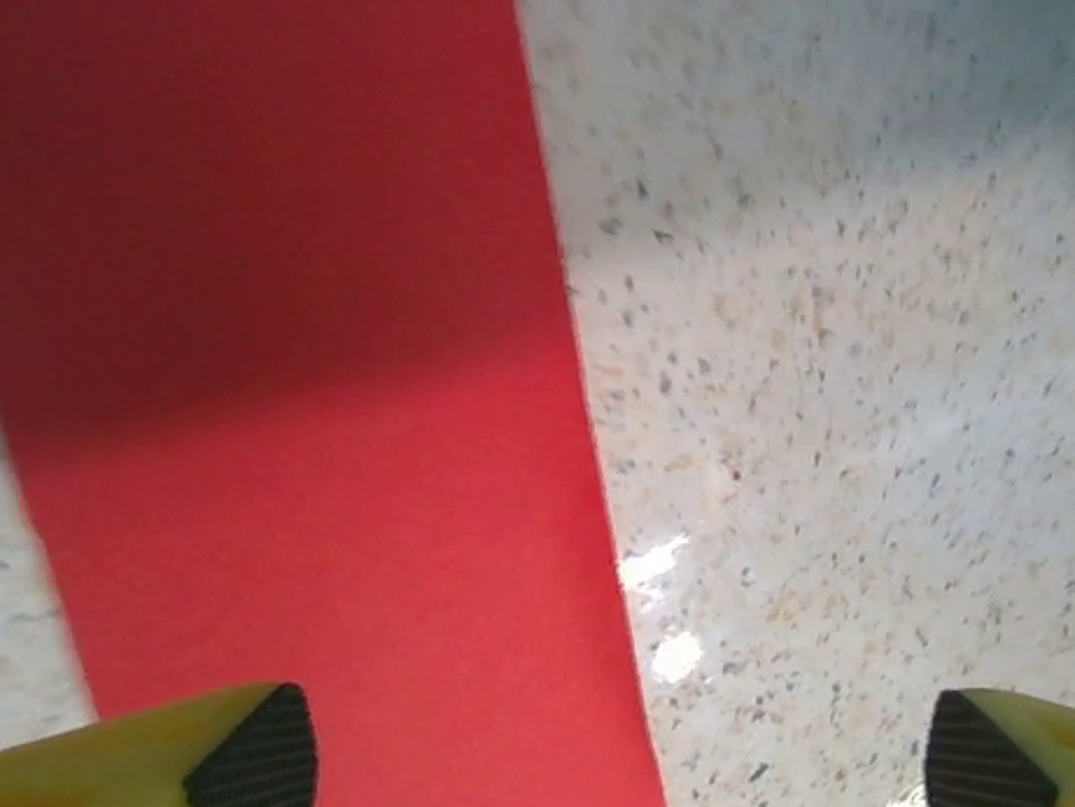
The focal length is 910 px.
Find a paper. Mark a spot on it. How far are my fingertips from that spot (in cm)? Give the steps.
Where the fingertips would meet: pixel (618, 731), depth ~ 9.3 cm
Paper: pixel (280, 353), depth ~ 15.6 cm
Forward = object depth - fingertip depth = 15.6 - 9.3 = 6.3 cm
Right of the fingertips ~ -5.7 cm
Down from the fingertips ~ -4.2 cm
Straight-line distance = sqrt(forward**2 + right**2 + down**2) = sqrt(6.3**2 + (-5.7)**2 + (-4.2)**2) = 9.5 cm
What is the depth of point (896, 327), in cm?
21.4
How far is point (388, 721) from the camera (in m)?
0.17
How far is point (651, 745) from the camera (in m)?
0.20
